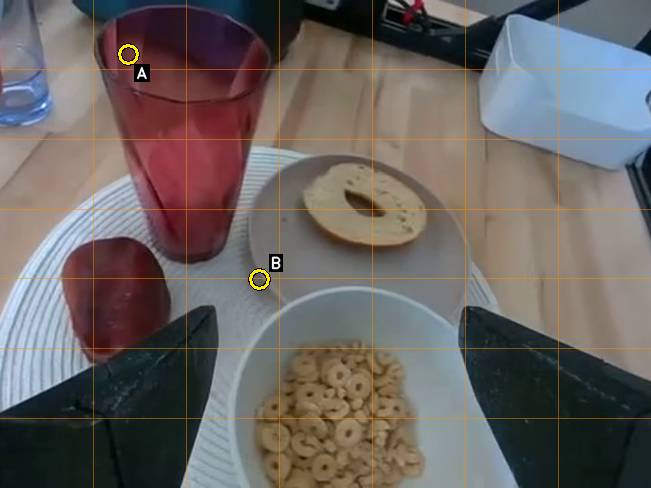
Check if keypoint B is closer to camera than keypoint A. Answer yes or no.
No.
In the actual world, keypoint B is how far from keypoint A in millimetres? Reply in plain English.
About 177 mm, straight-line.
